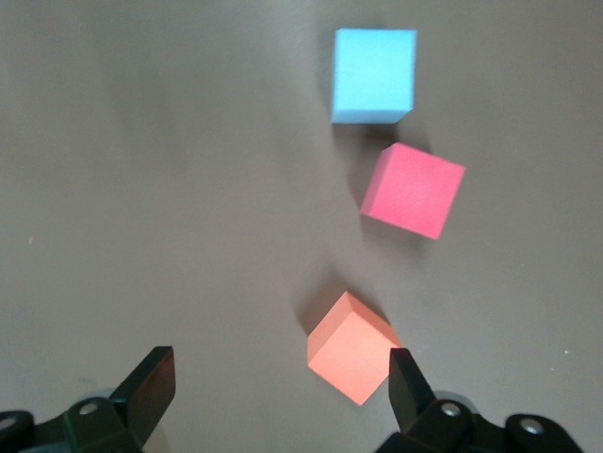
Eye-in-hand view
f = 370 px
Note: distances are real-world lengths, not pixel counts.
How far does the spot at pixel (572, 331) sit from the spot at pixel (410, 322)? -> 16.2 cm
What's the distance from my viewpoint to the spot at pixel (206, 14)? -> 33.5 cm
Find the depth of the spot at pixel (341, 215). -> 35.2 cm
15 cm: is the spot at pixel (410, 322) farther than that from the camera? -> yes
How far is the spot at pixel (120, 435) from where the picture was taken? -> 8.6 cm
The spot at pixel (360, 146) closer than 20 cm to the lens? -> no
